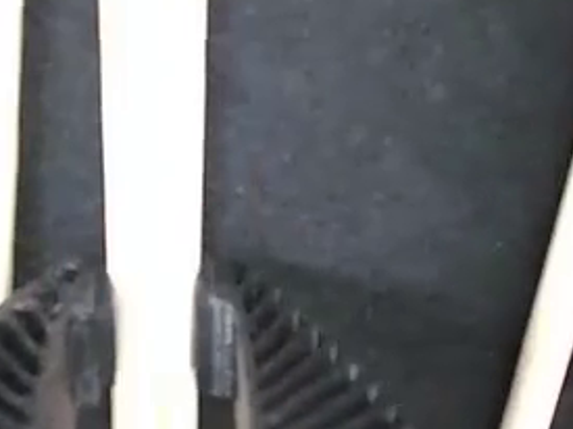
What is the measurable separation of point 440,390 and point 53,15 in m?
0.07

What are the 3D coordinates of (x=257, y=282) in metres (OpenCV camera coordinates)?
(-0.004, 0.008, 0.115)

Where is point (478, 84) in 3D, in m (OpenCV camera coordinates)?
(0.022, -0.015, 0.110)

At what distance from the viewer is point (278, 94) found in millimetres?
108

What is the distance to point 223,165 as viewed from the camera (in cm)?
11.1

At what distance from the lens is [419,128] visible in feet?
0.36

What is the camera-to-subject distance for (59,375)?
0.335 ft

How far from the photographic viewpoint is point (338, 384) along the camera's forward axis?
10.3 centimetres

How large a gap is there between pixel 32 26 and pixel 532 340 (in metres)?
0.07

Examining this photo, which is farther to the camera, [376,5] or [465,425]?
[465,425]

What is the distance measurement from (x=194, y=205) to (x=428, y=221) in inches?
1.12

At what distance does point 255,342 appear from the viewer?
0.356ft

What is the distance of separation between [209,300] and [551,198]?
0.04m

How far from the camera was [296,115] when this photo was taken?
109 millimetres

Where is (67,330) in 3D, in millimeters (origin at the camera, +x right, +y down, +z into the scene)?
(-25, 13, 106)

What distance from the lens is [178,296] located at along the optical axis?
0.12 m

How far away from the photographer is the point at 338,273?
0.390 ft

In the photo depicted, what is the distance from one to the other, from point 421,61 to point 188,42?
2.6 cm
